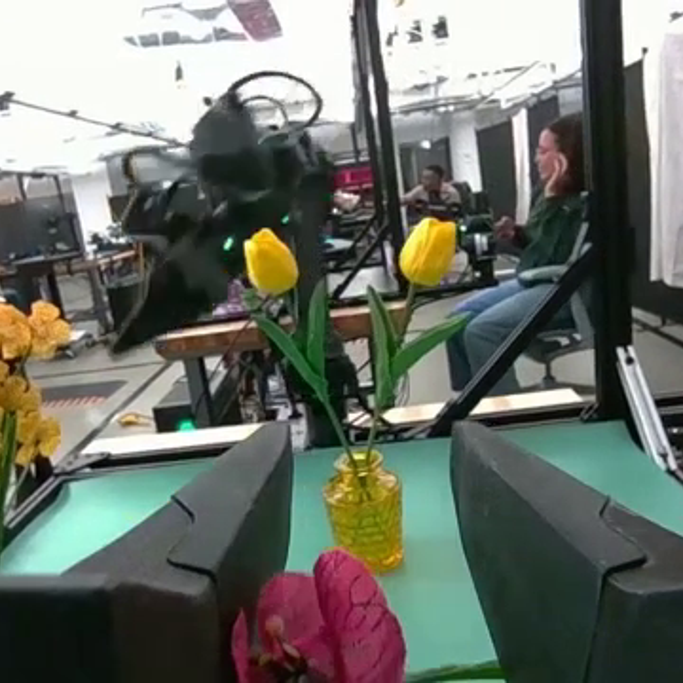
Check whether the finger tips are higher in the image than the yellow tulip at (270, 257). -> no
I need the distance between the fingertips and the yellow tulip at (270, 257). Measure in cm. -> 39.8 centimetres
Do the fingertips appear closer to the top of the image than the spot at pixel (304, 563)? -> yes
